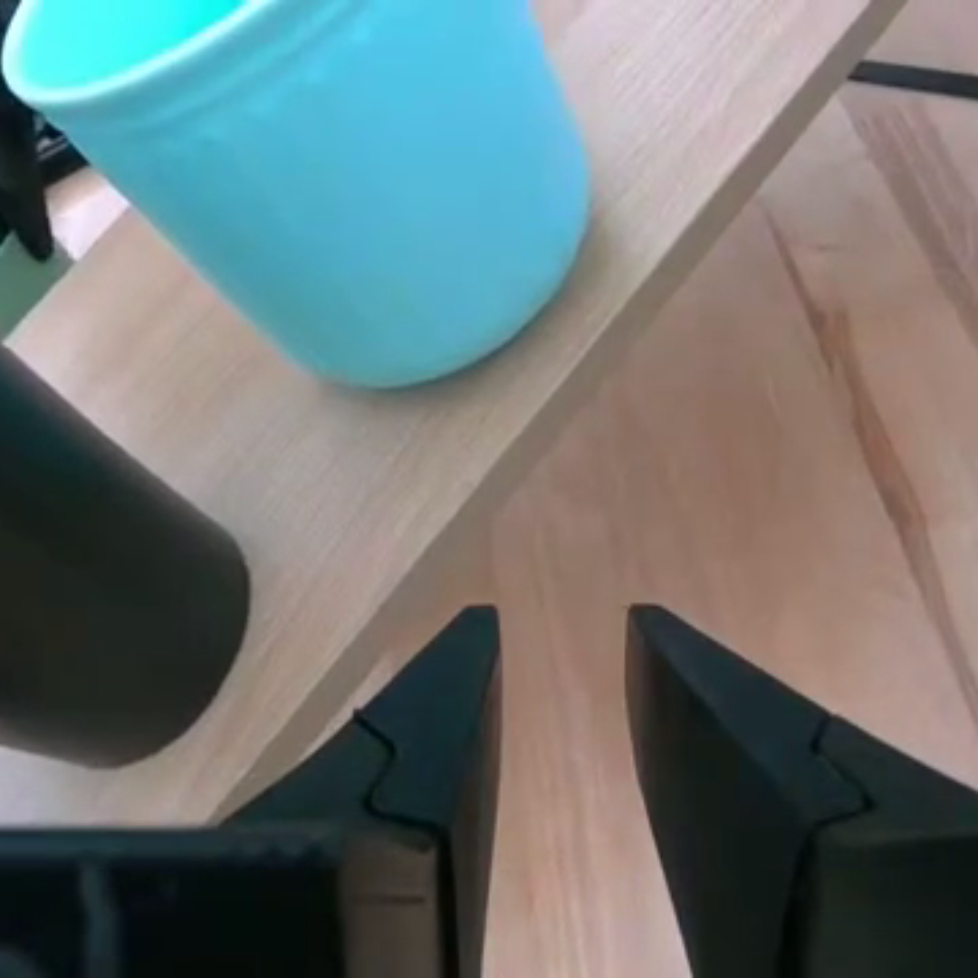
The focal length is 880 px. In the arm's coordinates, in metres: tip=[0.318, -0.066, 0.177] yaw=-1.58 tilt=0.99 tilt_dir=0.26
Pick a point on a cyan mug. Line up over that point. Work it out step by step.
Cyan mug: pixel (335, 137)
Going straight down, the gripper lands at: (766, 897)
Gap right in the picture ≈ -0.023 m
Gap up in the picture ≈ 0.076 m
Picture right, in the arm's axes = (cos(yaw), sin(yaw)) = (cos(-1.58), sin(-1.58)) = (-0.009, -1.000)
Picture up, in the arm's axes = (-sin(yaw), cos(yaw)) = (1.000, -0.009)
Move = gap right * picture right + gap up * picture up = -0.023 * (-0.009, -1.000) + 0.076 * (1.000, -0.009) = (0.076, 0.022) m
Goal = tip + move = (0.318, -0.066) + (0.076, 0.022) = (0.394, -0.044) m
Length of the move = sqrt(0.076^2 + 0.022^2) = 0.079 m
Lined up before the move (within 0.02 m)? 0.079 >= 0.02, so no
